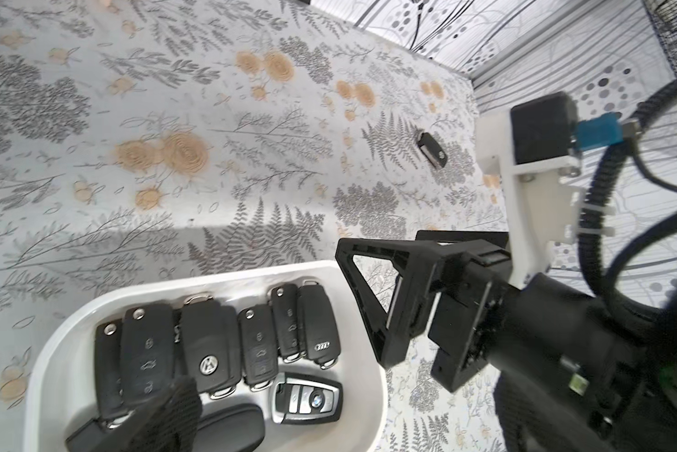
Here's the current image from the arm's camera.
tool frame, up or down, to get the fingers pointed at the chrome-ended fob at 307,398 down
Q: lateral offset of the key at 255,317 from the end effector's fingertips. 80 mm to the left
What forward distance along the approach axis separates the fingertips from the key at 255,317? 155 mm
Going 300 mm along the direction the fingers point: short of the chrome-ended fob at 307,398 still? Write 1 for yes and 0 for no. 0
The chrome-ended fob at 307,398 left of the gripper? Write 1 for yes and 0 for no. 1
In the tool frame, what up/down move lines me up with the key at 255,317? 126 mm down
